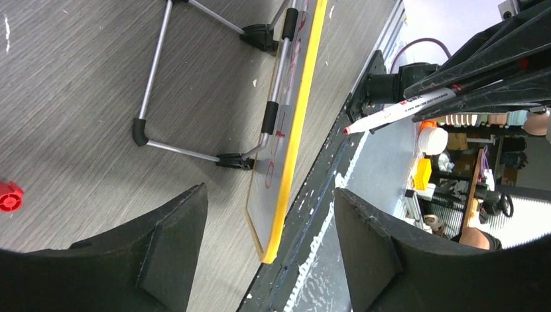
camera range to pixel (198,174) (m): 0.324
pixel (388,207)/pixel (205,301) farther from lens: pixel (388,207)
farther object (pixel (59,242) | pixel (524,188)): pixel (524,188)
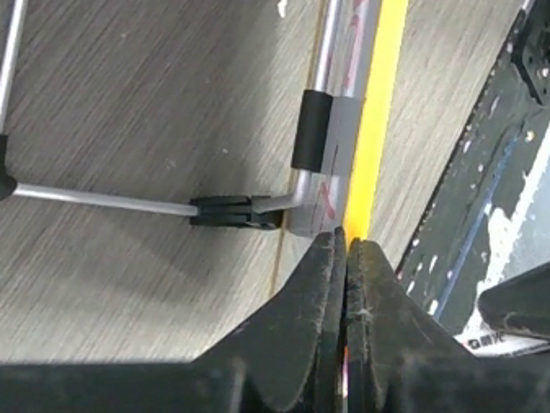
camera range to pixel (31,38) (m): 0.281
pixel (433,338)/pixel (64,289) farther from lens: pixel (64,289)
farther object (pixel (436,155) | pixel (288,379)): pixel (436,155)
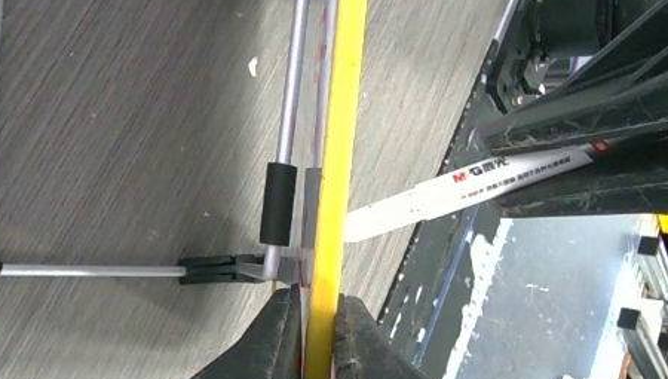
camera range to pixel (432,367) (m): 0.507
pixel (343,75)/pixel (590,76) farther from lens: pixel (590,76)
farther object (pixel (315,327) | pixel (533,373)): pixel (533,373)
